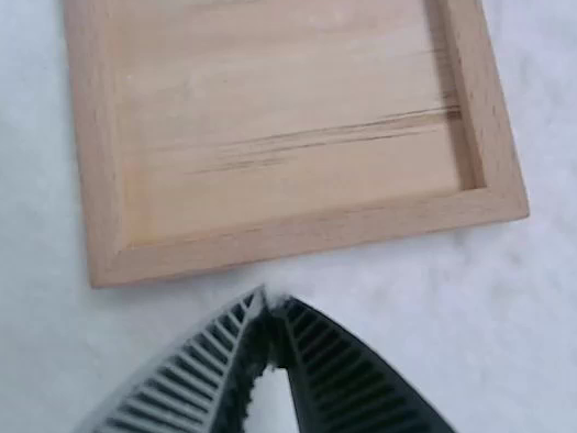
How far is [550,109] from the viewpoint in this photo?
14.4 centimetres

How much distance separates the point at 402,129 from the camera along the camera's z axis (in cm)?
14.4

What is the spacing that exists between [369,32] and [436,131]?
0.120 feet

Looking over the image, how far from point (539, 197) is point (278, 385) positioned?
0.090 m

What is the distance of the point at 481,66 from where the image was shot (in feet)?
0.479

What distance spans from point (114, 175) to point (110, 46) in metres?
0.042

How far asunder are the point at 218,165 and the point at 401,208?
55 millimetres

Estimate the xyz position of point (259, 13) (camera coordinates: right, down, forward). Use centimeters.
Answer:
(-0.9, -6.2, 15.3)

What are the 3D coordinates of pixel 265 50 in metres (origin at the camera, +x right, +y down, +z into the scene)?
(-0.007, -0.050, 0.151)

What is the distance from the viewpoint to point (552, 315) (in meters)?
0.135

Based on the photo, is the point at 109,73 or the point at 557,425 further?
the point at 109,73

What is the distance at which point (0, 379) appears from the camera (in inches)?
5.62

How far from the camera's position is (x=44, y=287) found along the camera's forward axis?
146mm

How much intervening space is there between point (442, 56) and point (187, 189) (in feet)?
0.280

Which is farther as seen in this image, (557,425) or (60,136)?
(60,136)

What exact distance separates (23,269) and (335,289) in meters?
0.091

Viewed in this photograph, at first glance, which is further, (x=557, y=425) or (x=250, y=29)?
(x=250, y=29)

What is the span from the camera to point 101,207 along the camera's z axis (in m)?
0.149

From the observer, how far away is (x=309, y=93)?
14.8cm

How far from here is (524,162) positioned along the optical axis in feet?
0.464

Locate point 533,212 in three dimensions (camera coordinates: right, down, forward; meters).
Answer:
(0.069, -0.001, 0.140)
